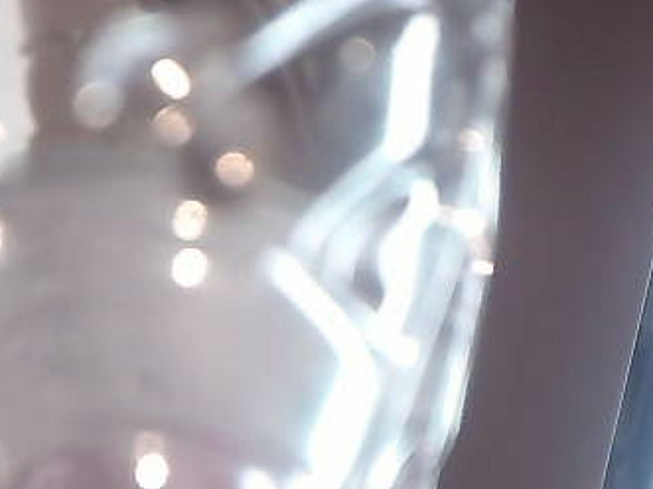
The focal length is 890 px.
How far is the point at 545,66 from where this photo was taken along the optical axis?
444mm

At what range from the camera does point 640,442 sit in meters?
3.100

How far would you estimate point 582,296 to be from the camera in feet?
1.560

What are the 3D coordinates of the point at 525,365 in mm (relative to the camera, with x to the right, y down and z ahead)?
(103, 63, 478)

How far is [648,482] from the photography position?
10.081 ft

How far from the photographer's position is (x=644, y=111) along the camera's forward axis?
0.461m

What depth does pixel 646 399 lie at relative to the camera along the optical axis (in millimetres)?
3077

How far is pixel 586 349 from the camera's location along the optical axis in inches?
19.02

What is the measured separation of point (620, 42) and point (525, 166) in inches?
2.72

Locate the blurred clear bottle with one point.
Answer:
(30, 448)

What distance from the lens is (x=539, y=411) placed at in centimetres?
48.5

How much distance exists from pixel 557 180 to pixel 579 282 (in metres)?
0.055

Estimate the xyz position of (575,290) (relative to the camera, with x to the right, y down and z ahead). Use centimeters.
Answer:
(12.5, 2.4, 47.4)
